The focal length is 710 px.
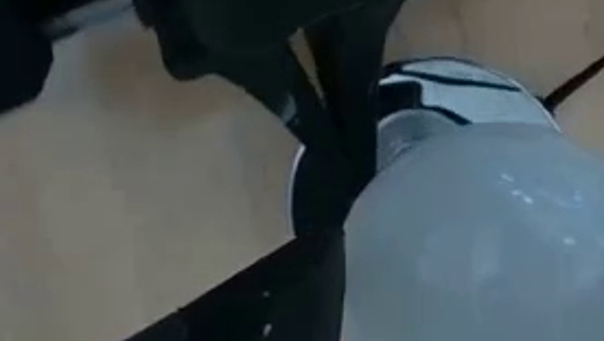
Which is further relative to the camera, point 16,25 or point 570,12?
point 570,12

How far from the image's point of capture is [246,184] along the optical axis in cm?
25.3

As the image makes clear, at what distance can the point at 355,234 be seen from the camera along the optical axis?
4.87 inches

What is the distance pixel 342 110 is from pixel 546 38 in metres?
0.088

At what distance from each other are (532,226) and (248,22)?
0.060 meters

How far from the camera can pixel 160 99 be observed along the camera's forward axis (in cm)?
25.4

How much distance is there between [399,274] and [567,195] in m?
0.031

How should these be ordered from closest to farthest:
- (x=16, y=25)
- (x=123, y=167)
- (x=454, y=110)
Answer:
1. (x=16, y=25)
2. (x=454, y=110)
3. (x=123, y=167)

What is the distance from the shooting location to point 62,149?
0.851 feet

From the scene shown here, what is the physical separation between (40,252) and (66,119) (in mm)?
46

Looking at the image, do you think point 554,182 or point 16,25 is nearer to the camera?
point 554,182

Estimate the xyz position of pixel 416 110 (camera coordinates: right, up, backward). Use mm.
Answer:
(37, 19, -225)

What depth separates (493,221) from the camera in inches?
4.40

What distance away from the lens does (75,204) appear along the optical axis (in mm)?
260

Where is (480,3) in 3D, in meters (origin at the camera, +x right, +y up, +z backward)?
(0.062, 0.059, -0.240)

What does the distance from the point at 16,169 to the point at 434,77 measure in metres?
0.143

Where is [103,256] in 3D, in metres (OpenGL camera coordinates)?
(-0.065, -0.029, -0.261)

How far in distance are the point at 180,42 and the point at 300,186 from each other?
0.212ft

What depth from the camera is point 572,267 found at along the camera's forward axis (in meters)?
0.107

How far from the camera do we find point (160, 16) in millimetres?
178

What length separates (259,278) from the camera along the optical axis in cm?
8.9

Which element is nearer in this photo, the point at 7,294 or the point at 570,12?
the point at 570,12

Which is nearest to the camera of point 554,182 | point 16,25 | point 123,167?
point 554,182
